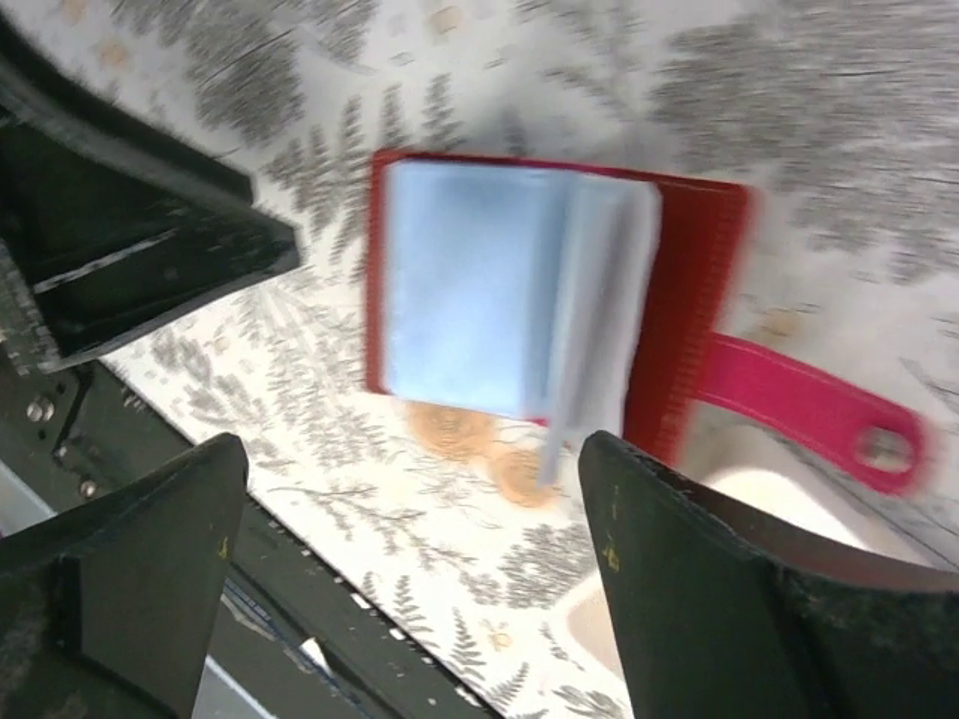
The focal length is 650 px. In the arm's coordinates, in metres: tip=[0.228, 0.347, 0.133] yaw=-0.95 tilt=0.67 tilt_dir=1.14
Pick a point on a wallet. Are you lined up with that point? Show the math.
Wallet: at (547, 276)
Going straight down, the gripper lands at: (520, 333)
Offset right in the picture ~ 0.009 m
Offset up in the picture ~ 0.022 m
Picture right, in the arm's axes = (cos(yaw), sin(yaw)) = (cos(-0.95), sin(-0.95)) = (0.582, -0.813)
Picture up, in the arm's axes = (-sin(yaw), cos(yaw)) = (0.813, 0.582)
Move = offset right * picture right + offset up * picture up = 0.009 * (0.582, -0.813) + 0.022 * (0.813, 0.582) = (0.023, 0.005) m
Target = tip + move = (0.228, 0.347) + (0.023, 0.005) = (0.251, 0.352) m
Length of the move = sqrt(0.023**2 + 0.005**2) = 0.024 m
Lined up (within 0.02 m)? 0.024 >= 0.02, so no
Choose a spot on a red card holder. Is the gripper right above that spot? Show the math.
Red card holder: at (702, 366)
Going straight down, the gripper lands at: (520, 333)
Offset right in the picture ~ 0.065 m
Offset up in the picture ~ -0.009 m
Picture right, in the arm's axes = (cos(yaw), sin(yaw)) = (cos(-0.95), sin(-0.95)) = (0.582, -0.813)
Picture up, in the arm's axes = (-sin(yaw), cos(yaw)) = (0.813, 0.582)
Move = offset right * picture right + offset up * picture up = 0.065 * (0.582, -0.813) + (-0.009) * (0.813, 0.582) = (0.031, -0.058) m
Target = tip + move = (0.228, 0.347) + (0.031, -0.058) = (0.259, 0.289) m
Length of the move = sqrt(0.031**2 + (-0.058)**2) = 0.066 m
Lined up (within 0.02 m)? 0.066 >= 0.02, so no
